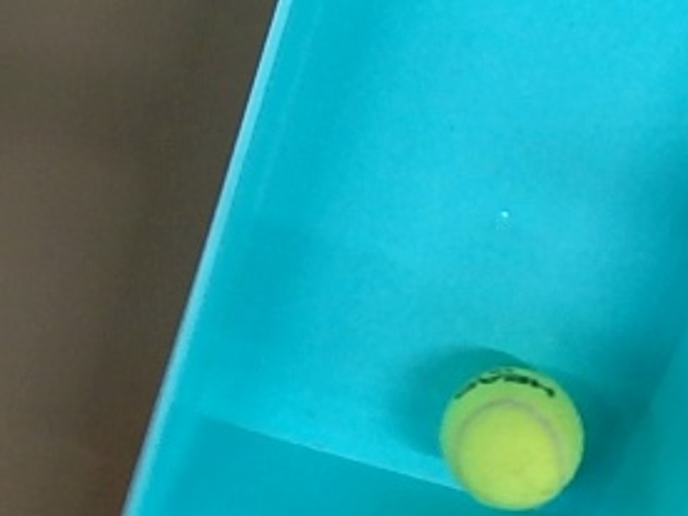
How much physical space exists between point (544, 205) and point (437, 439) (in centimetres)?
13.8

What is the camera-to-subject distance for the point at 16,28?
424 mm

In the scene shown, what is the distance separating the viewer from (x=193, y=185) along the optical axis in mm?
449

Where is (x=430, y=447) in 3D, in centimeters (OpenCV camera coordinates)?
(4.5, 9.8, 50.4)

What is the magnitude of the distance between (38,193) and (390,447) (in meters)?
0.214

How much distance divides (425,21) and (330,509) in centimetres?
23.5

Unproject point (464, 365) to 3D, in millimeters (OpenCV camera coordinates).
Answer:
(61, 53, 483)

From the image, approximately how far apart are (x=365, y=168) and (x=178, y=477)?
16.6cm

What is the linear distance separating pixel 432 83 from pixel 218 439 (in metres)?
0.205

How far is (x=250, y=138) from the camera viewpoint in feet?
1.089

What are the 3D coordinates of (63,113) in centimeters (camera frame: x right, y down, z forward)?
(-12.4, -6.5, 43.8)

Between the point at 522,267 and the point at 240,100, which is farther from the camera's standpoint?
the point at 522,267

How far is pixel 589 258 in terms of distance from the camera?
1.499 feet

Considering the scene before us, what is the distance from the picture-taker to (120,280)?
470mm

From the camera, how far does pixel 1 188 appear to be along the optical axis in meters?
0.454

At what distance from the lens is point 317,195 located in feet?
1.479

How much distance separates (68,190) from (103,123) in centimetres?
3.8

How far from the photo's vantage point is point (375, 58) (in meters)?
0.423

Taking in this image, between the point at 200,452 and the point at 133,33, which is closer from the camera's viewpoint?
the point at 133,33

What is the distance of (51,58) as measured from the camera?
16.87 inches

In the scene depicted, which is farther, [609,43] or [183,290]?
[183,290]
